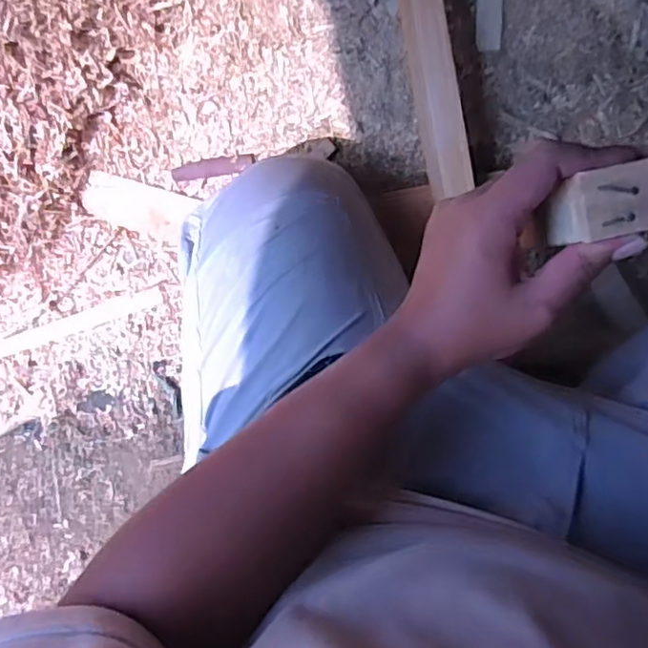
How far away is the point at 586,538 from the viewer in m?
0.429

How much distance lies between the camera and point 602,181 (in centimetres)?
34.7

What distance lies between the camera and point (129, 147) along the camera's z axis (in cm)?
73.4

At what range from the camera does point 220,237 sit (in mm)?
561

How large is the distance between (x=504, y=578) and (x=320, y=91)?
1.782 feet

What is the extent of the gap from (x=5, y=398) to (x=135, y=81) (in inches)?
19.95

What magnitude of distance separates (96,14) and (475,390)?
524 mm

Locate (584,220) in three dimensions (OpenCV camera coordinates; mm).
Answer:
(141, -56, 351)

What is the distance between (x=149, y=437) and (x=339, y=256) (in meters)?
0.452

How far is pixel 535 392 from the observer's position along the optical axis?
48.5 cm

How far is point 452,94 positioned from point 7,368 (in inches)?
27.49

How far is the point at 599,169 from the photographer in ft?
1.139

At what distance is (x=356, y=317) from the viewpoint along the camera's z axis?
494mm

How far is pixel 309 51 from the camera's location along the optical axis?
0.689 meters

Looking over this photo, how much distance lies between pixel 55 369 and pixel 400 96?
58.7cm

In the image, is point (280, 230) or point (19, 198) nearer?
point (280, 230)

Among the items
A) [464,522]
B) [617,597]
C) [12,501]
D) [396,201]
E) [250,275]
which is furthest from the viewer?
[12,501]

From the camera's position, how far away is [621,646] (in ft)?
1.000

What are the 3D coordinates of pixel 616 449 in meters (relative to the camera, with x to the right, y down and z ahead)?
(0.204, 0.087, 0.464)

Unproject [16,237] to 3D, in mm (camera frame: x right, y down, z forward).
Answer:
(-360, -102, 719)

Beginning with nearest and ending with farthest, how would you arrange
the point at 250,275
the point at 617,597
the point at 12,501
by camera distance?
the point at 617,597, the point at 250,275, the point at 12,501

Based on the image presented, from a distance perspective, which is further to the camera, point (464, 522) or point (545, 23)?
point (545, 23)
